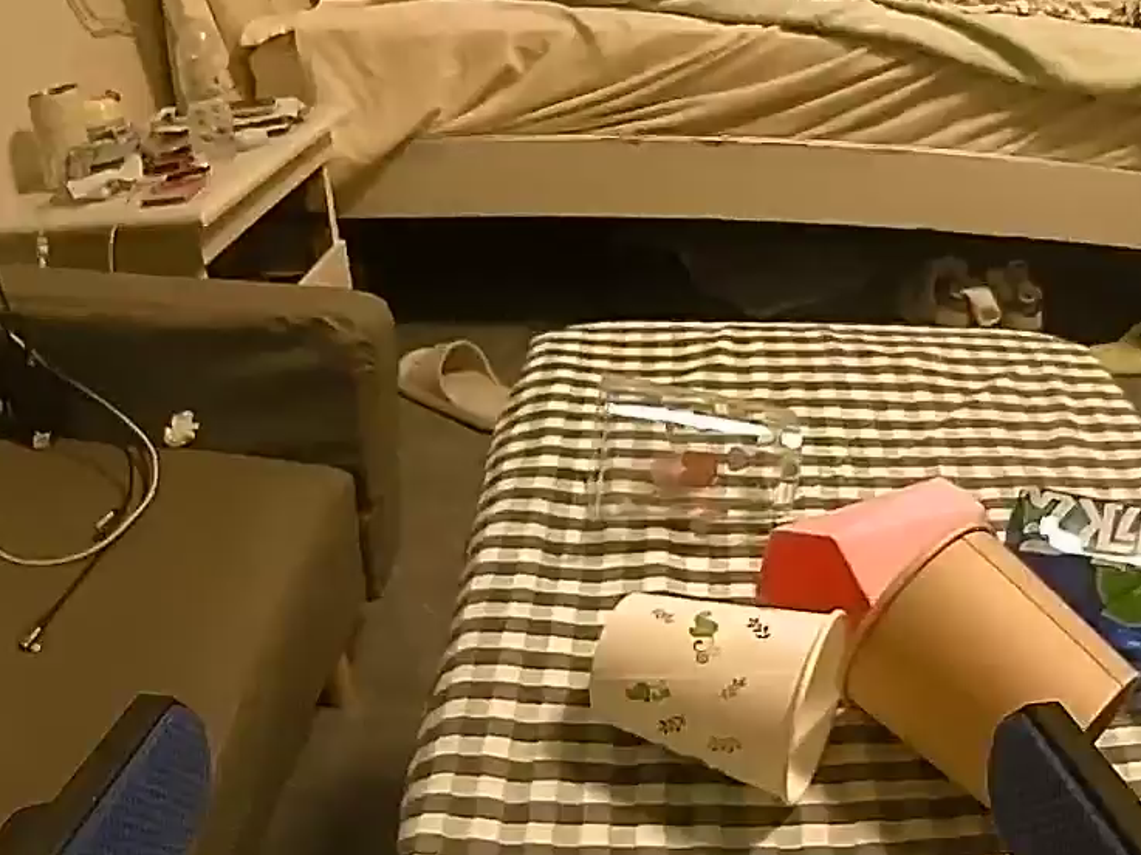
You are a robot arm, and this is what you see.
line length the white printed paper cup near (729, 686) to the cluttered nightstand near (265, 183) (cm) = 112.9
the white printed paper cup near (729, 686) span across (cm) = 5.8
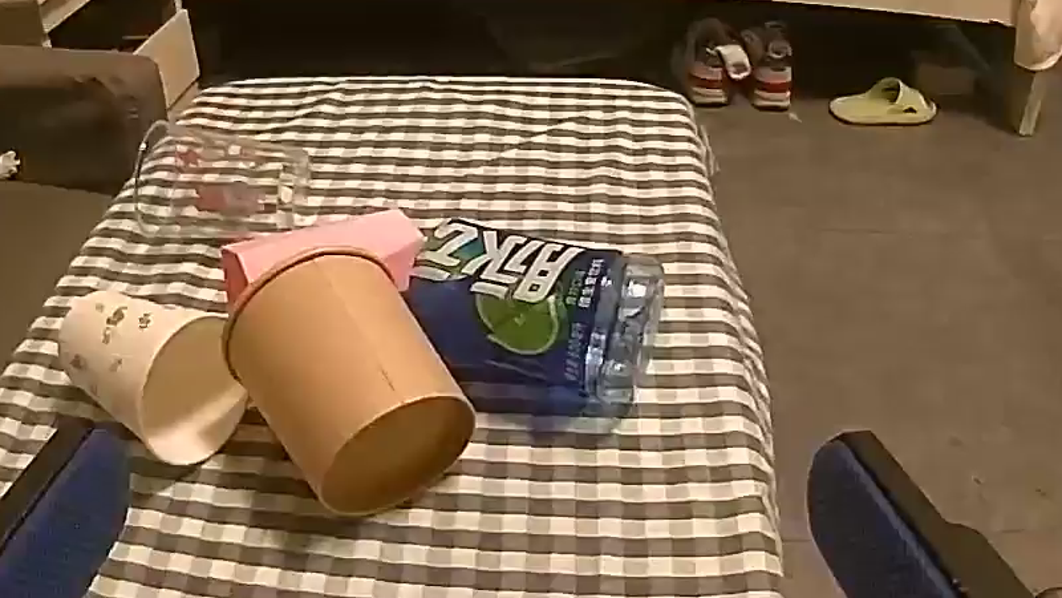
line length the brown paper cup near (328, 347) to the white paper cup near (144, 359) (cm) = 8.5
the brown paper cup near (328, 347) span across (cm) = 7.4
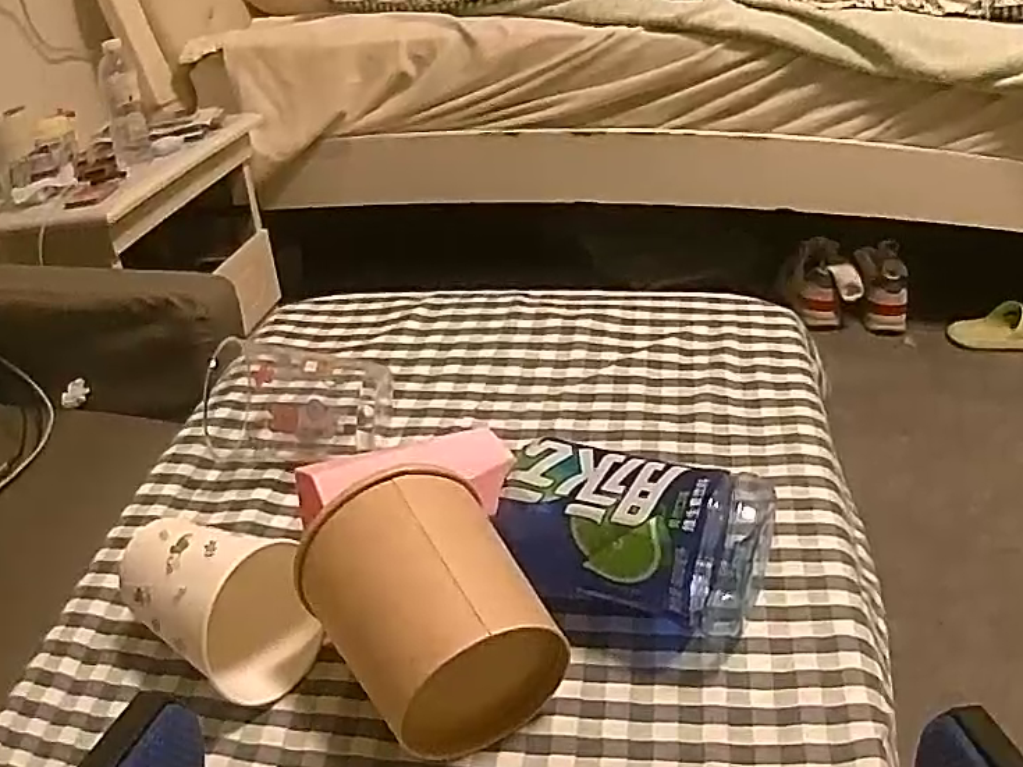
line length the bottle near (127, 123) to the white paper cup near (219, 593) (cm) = 115.5
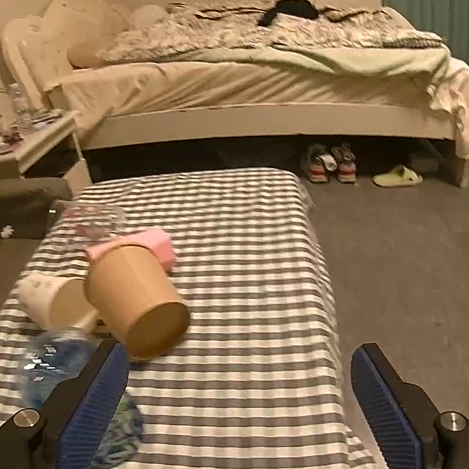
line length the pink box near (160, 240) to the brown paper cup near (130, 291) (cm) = 11.0
